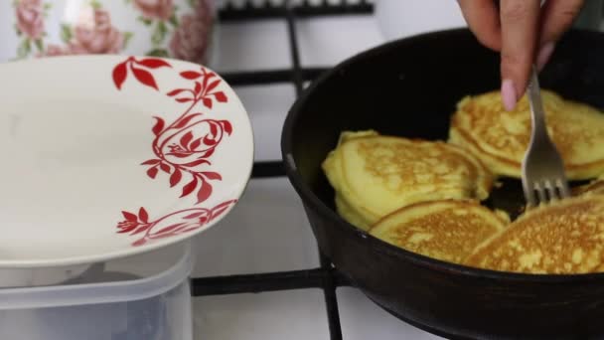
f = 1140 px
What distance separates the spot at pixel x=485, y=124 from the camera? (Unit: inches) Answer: 28.0
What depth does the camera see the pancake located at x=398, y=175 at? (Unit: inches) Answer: 26.3
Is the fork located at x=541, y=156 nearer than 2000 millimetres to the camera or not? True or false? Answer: True.
